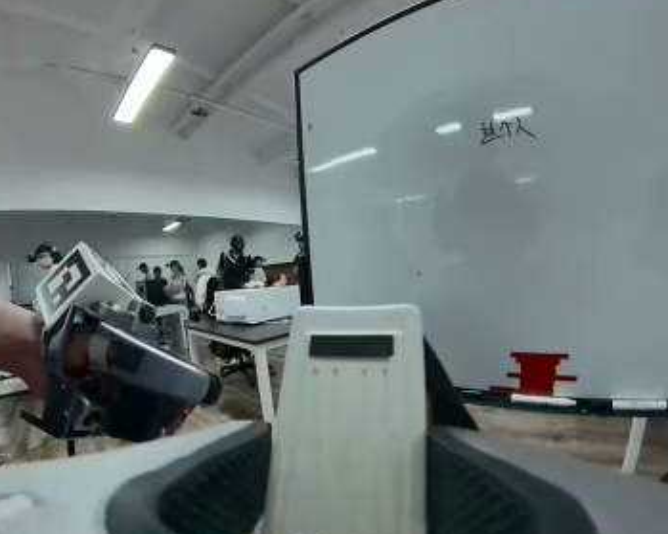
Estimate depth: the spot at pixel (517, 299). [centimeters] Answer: The spot at pixel (517, 299) sits about 48.9 cm away.
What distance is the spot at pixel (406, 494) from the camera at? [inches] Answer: Around 2.9 in.
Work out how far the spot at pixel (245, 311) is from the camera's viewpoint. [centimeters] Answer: Maybe 215.5 cm.
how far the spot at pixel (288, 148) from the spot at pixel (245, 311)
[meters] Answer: Close to 4.028 m.
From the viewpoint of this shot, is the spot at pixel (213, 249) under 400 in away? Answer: Yes
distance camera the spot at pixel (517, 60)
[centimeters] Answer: 45.6 cm or so.
